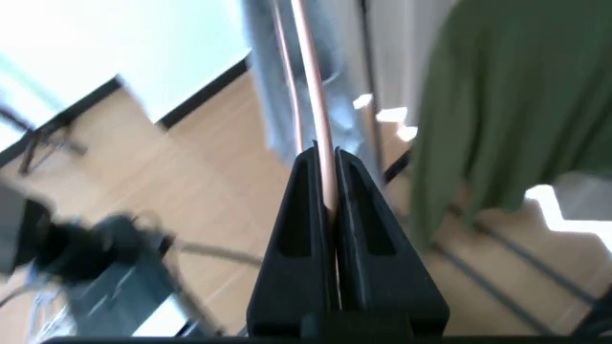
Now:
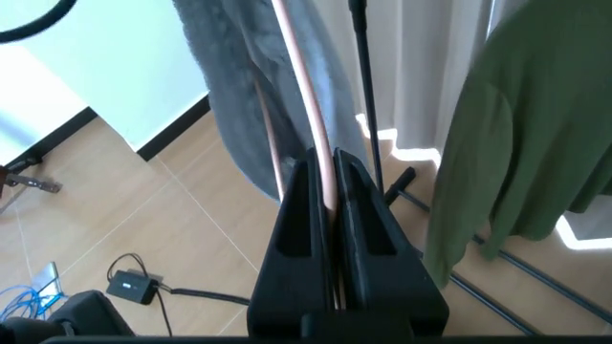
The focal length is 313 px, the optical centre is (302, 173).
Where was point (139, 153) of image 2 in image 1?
[159, 122]
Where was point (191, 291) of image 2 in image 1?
[201, 249]
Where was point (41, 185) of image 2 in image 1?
[68, 148]
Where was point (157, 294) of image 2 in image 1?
[171, 247]
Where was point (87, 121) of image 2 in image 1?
[113, 90]
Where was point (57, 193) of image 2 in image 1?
[83, 156]
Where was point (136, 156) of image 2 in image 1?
[156, 125]
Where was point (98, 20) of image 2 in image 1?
out of view
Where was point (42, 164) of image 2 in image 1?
[70, 129]
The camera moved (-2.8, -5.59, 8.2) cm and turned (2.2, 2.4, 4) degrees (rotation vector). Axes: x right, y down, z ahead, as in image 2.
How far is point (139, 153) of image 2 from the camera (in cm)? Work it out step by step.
Same point in image 1: (159, 122)
Lens distortion: small
With the camera's turn undone = (159, 122) rotated by (-2.2, -2.4, -4) degrees = (141, 144)
Disparity in y = 144 - 153 = -9 px, too small to triangulate
Depth ≈ 169.4 cm
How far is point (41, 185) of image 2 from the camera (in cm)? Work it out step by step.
Same point in image 1: (68, 148)
Lens distortion: small
With the camera's turn undone = (68, 148) rotated by (-2.2, -2.4, -4) degrees = (46, 177)
Disparity in y = 177 - 185 = -8 px, too small to triangulate
Depth ≈ 179.5 cm
